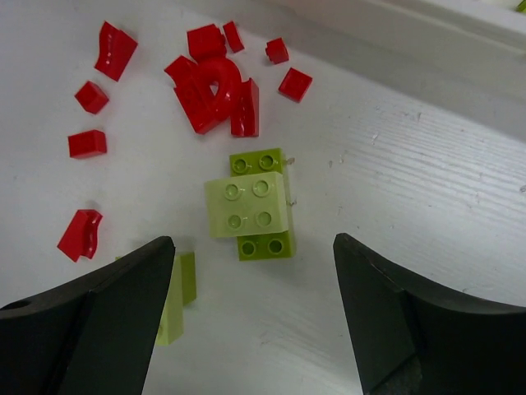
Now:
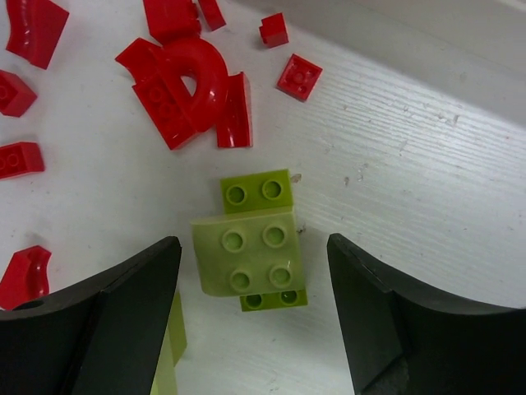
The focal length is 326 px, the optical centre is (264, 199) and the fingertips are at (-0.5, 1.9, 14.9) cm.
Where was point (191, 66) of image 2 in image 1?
[216, 76]
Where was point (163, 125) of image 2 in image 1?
[192, 115]
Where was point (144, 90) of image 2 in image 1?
[181, 91]
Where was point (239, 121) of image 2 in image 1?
[247, 114]
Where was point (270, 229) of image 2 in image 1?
[258, 182]
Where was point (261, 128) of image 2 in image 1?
[266, 123]
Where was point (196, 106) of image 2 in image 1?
[217, 102]
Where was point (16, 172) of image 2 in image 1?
[87, 151]
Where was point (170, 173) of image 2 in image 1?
[195, 153]
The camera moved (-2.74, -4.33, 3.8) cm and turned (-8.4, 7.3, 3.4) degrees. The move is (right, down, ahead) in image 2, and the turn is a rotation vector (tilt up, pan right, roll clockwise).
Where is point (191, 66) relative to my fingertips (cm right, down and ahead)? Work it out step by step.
Same point in image 1: (216, 76)
Lens distortion: small
Corrected for the turn = (216, 76) rotated by (8.4, -7.3, -3.4) degrees = (158, 18)
Shift in y = 18 - 66 = -48 px
Pixels from centre = 18 - 199 = -181 px
Depth = (focal length · move down - pixels from centre · move ahead) / shift = (326 · (-4.33) - (-181) · 3.8) / (-48) = (-1411.58 - (-687.8)) / (-48) = -723.78 / (-48) = 15.1 cm
Right of the camera = (x - centre x) · depth / focal length = (191 - 264) · 15.1 / 326 = -3.4 cm
Down from the camera = (y - centre y) · depth / focal length = (66 - 199) · 15.1 / 326 = -6.2 cm
Offset = (right, down, depth) - fingertips = (-3.4, -6.2, 15.1) - (-0.5, 1.9, 14.9) = (-2.9, -8.1, 0.2) cm
Between the fingers? no
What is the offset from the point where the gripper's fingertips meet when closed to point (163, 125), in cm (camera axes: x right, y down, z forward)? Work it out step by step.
Same point in image 1: (192, 115)
Lens distortion: small
Corrected for the turn = (192, 115) rotated by (8.4, -7.3, -3.4) degrees = (135, 63)
Shift in y = 63 - 125 = -62 px
Pixels from centre = 63 - 199 = -136 px
Depth = (focal length · move down - pixels from centre · move ahead) / shift = (326 · (-4.33) - (-136) · 3.8) / (-62) = (-1411.58 - (-516.8)) / (-62) = -894.78 / (-62) = 14.4 cm
Right of the camera = (x - centre x) · depth / focal length = (163 - 264) · 14.4 / 326 = -4.5 cm
Down from the camera = (y - centre y) · depth / focal length = (125 - 199) · 14.4 / 326 = -3.3 cm
Offset = (right, down, depth) - fingertips = (-4.5, -3.3, 14.4) - (-0.5, 1.9, 14.9) = (-4.0, -5.2, -0.5) cm
Between the fingers? no
